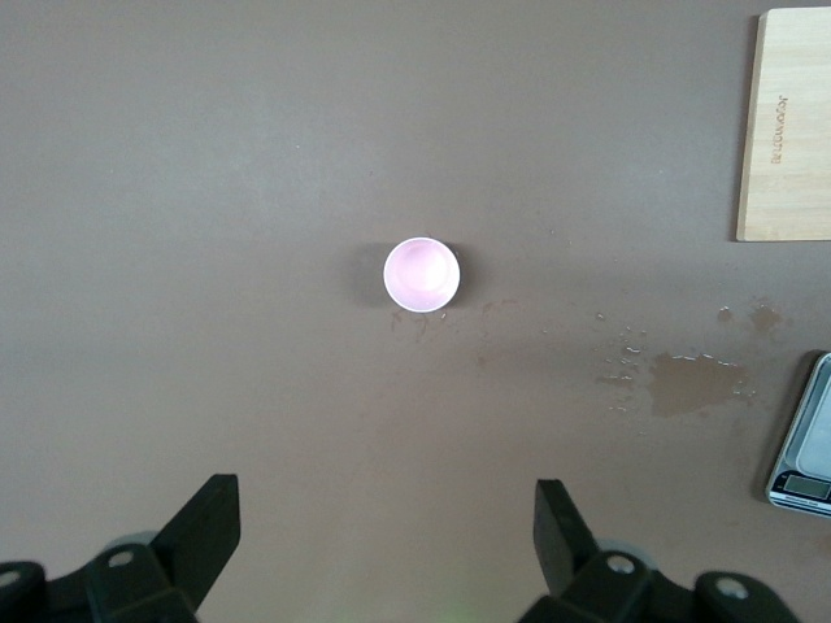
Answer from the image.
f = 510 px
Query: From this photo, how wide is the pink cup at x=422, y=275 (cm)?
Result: Around 8.4 centimeters
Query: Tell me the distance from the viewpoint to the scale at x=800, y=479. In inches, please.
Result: Around 23.9 inches
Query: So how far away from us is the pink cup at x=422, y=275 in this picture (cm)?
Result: Around 57.5 centimeters
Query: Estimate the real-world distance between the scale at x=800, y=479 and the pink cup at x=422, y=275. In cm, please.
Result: Around 52.2 centimeters
